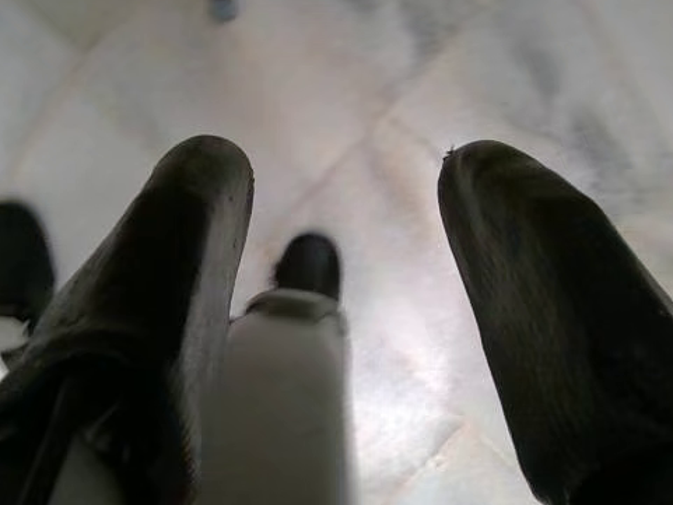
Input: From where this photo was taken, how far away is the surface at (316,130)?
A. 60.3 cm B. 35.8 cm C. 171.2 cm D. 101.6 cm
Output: A.
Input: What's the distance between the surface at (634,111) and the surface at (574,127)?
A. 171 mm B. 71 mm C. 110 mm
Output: B.
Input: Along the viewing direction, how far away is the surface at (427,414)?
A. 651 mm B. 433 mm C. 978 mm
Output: A.
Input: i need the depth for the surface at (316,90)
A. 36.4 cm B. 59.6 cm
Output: B.
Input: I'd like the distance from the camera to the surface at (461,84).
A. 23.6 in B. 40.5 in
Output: A.
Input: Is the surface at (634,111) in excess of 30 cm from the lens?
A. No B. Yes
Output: B.
